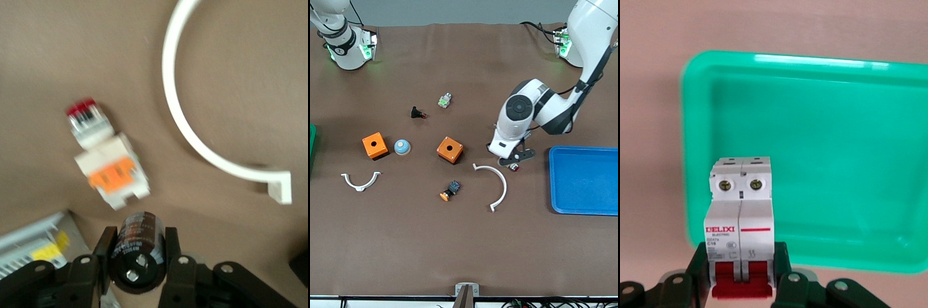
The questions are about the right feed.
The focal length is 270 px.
The longest measurement of the breaker at (742, 223) is around 3.3 inches.
Edge to edge, the breaker at (742, 223) spans 1.4 inches.
Of the breaker at (742, 223) and the green tray at (848, 164), the shallower in depth is the breaker.
